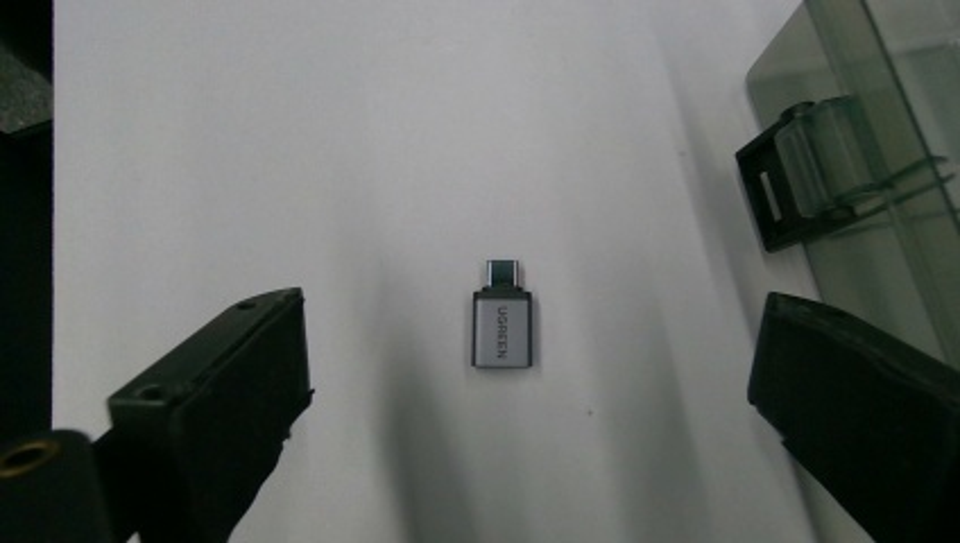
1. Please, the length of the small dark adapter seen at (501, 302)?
26mm.
